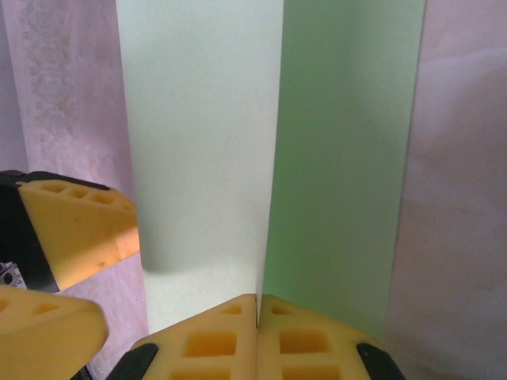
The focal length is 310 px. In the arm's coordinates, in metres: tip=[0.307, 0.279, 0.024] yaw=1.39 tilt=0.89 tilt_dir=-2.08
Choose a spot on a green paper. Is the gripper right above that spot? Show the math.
Green paper: pixel (349, 51)
Spot straight below the gripper: (285, 296)
Gap right in the picture ≈ 0.019 m
Gap up in the picture ≈ 0.072 m
Picture right, in the arm's axes = (cos(yaw), sin(yaw)) = (cos(1.39), sin(1.39)) = (0.180, 0.984)
Picture up, in the arm's axes = (-sin(yaw), cos(yaw)) = (-0.984, 0.180)
Move = gap right × picture right + gap up × picture up = 0.019 × (0.180, 0.984) + 0.072 × (-0.984, 0.180) = (-0.067, 0.032) m
New position = tip + move = (0.307, 0.279) + (-0.067, 0.032) = (0.240, 0.311) m
Length of the move = √((-0.067)² + 0.032²) = 0.074 m
Lined up (within 0.02 m)? 0.074 ≥ 0.02, so no
